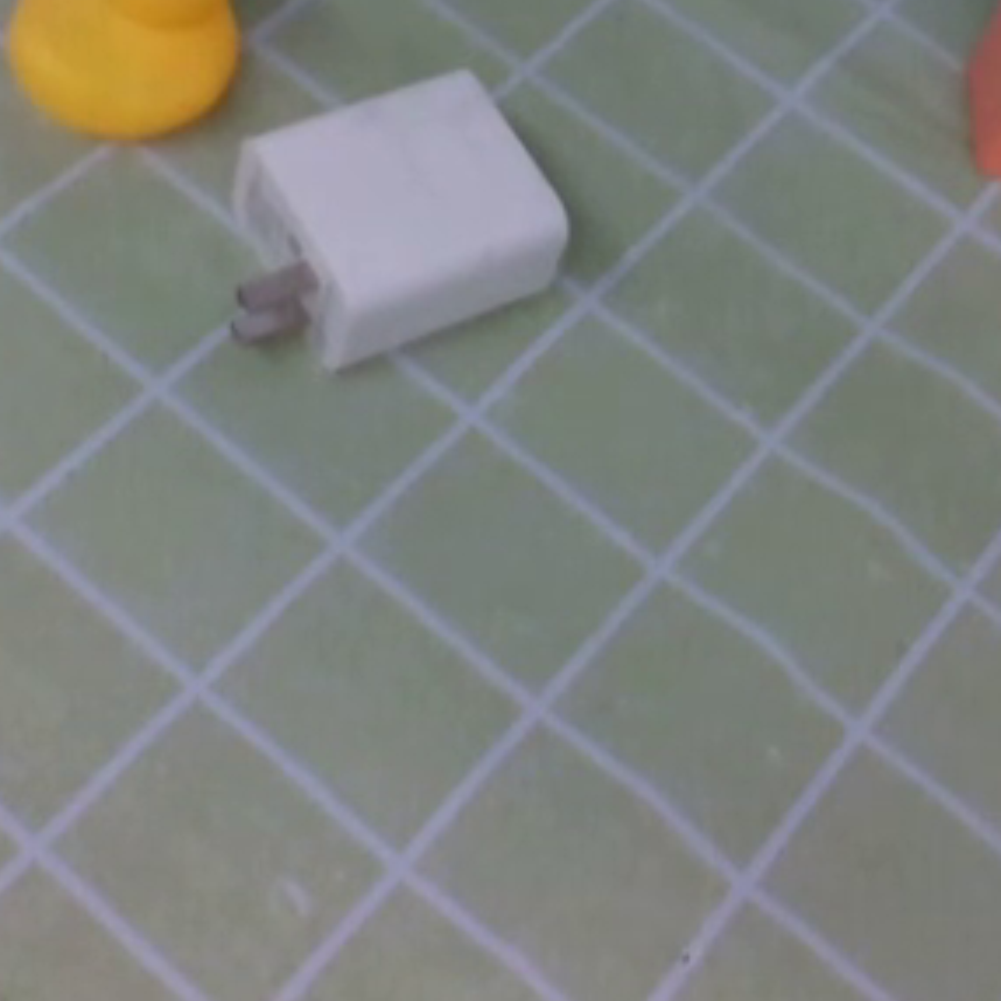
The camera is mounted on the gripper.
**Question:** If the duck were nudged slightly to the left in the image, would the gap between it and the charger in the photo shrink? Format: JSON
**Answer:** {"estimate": "no"}

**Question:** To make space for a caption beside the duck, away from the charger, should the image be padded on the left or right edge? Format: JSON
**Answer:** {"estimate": "left"}

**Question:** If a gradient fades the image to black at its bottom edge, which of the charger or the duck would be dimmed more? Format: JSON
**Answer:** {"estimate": "the charger"}

